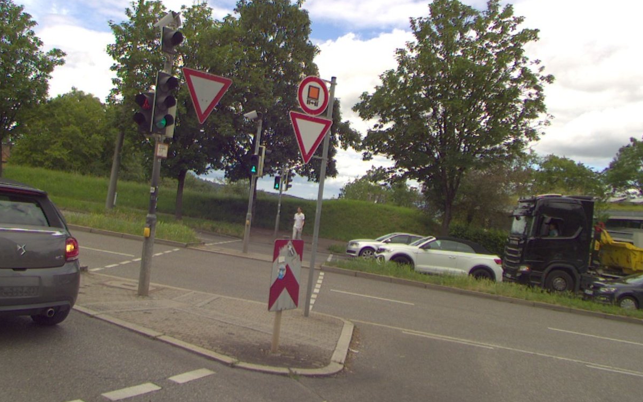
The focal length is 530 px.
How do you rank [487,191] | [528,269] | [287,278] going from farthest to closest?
[487,191], [528,269], [287,278]

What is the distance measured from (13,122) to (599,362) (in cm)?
2778

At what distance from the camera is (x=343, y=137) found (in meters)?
32.5

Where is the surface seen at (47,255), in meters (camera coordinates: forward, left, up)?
(4.36, 2.40, -0.46)

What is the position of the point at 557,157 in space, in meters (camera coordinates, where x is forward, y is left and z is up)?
(71.51, -30.06, 5.39)

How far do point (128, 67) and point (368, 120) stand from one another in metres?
11.8

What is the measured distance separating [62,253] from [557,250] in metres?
19.7

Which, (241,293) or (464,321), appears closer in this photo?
(241,293)

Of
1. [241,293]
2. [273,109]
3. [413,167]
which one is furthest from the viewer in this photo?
[273,109]

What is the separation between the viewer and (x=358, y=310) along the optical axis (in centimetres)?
1056

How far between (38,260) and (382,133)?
20195mm

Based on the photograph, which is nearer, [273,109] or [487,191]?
[273,109]

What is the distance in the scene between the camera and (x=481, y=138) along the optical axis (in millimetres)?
22256

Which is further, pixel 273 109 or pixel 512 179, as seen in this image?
pixel 512 179

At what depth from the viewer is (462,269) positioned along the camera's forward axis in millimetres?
18035

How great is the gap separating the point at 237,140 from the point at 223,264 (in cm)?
1549

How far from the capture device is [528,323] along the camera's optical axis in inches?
499

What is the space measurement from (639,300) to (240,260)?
505 inches

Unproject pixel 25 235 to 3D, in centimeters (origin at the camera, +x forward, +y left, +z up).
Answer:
(430, 256, -29)

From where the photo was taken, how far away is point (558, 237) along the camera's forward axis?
20.9 meters

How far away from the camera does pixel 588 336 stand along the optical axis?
12.4m

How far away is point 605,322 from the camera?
15.0 meters

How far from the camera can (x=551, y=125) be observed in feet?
70.9
